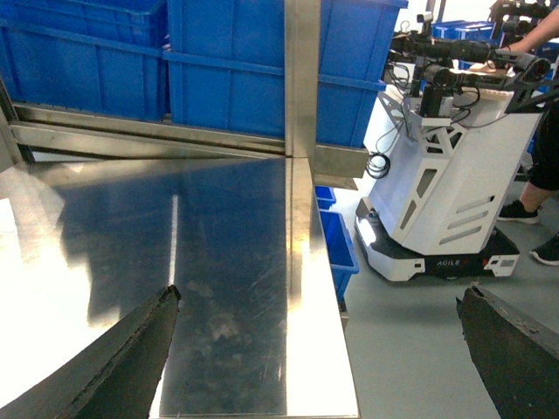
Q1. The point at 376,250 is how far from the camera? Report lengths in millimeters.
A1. 1532 mm

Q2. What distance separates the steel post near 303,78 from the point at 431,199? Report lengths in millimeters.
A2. 961 mm

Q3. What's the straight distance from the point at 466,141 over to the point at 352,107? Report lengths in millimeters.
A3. 730 mm

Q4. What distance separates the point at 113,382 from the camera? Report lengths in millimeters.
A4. 73 mm

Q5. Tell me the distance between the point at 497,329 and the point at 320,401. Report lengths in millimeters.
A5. 243 mm

